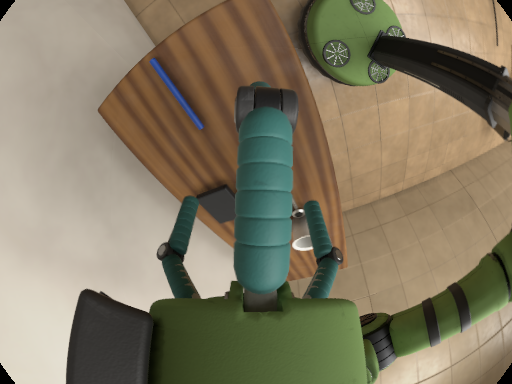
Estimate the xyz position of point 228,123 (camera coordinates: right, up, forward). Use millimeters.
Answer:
(-50, 125, 320)

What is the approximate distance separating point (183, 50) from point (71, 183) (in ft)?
1.33

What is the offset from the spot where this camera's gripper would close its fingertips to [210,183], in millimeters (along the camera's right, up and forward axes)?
(-105, 8, 295)

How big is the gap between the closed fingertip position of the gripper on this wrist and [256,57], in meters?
0.22

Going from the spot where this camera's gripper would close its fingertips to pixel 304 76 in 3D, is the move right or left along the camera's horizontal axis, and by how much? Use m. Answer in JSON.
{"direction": "right", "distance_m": 0.081}

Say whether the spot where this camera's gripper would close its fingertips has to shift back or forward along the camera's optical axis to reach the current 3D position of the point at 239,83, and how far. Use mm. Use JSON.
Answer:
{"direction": "forward", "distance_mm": 137}

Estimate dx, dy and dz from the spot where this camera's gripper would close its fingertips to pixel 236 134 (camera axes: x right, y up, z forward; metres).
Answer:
(-0.035, 0.096, 0.206)

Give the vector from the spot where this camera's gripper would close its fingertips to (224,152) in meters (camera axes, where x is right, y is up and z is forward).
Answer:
(-0.062, 0.068, 0.235)

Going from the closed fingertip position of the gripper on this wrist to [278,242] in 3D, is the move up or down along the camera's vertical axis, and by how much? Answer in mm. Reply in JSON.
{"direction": "down", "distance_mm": 23}

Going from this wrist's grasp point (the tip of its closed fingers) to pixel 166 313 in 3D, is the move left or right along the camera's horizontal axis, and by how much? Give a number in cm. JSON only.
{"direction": "left", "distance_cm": 2.1}

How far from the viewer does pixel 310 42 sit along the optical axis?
626 mm

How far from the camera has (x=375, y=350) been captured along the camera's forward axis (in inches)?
5.54

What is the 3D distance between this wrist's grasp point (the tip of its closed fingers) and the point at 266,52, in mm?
226

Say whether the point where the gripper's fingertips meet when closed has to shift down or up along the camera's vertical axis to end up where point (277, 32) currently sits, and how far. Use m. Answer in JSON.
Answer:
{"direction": "up", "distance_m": 0.227}

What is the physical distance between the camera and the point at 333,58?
0.63 meters

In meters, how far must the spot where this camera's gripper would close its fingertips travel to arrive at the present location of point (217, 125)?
0.23

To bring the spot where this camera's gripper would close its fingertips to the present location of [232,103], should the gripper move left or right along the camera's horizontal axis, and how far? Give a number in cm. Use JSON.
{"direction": "left", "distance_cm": 3.9}

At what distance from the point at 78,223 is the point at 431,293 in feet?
6.68

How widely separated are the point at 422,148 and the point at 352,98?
0.94m

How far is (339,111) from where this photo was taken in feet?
3.44
